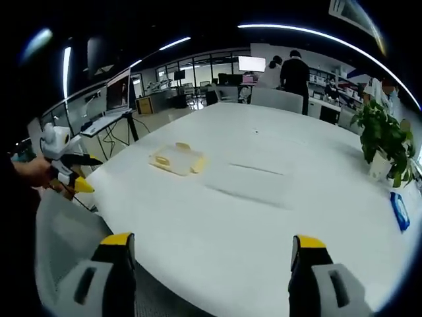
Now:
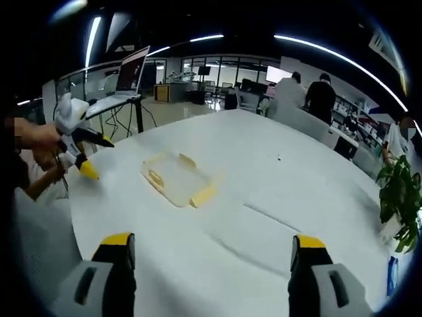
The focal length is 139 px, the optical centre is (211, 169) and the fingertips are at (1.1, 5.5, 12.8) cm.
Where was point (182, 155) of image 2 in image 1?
[178, 143]
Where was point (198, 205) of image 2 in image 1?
[197, 171]
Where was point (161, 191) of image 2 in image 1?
[168, 168]
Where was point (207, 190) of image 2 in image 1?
[202, 161]
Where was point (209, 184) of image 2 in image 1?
[202, 157]
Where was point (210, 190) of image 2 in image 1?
[204, 161]
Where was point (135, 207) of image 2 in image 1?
[151, 184]
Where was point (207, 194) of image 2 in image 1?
[202, 163]
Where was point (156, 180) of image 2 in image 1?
[163, 162]
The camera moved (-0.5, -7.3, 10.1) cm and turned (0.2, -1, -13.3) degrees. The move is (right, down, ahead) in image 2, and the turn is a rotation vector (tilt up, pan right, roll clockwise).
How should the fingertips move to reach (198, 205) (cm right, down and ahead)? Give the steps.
In image 1: (197, 171)
Lens distortion: small
Corrected for the turn = (197, 171) rotated by (-0.2, 1, 13.3) degrees = (199, 168)
Shift in y = 168 − 205 = -37 px
Pixels from centre = 168 − 169 = -1 px
Depth = (focal length × move down − pixels from centre × move ahead) ÷ shift = (139 × (-7.3) − (-1) × 10.1) ÷ (-37) = (-1014.7 − (-10.1)) ÷ (-37) = -1004.6 ÷ (-37) = 27.2 cm
Right of the camera ≈ -2.7 cm
Down from the camera ≈ 7.2 cm
From the fingertips = (right, down, depth) − fingertips = (-2.7, 7.2, 27.2) − (1.1, 5.5, 12.8) = (-3.8, 1.7, 14.4) cm
Is that point where the fingertips would close? no
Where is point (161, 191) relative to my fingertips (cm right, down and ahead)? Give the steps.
In image 1: (168, 168)
Lens distortion: small
Corrected for the turn = (168, 168) rotated by (-0.2, 1, 13.3) degrees = (172, 159)
Shift in y = 159 − 191 = -32 px
Pixels from centre = 159 − 169 = -10 px
Depth = (focal length × move down − pixels from centre × move ahead) ÷ shift = (139 × (-7.3) − (-10) × 10.1) ÷ (-32) = (-1014.7 − (-101)) ÷ (-32) = -913.7 ÷ (-32) = 28.6 cm
Right of the camera ≈ -10.8 cm
Down from the camera ≈ 4.7 cm
From the fingertips = (right, down, depth) − fingertips = (-10.8, 4.7, 28.6) − (1.1, 5.5, 12.8) = (-11.9, -0.8, 15.8) cm
Is that point where the fingertips would close? no
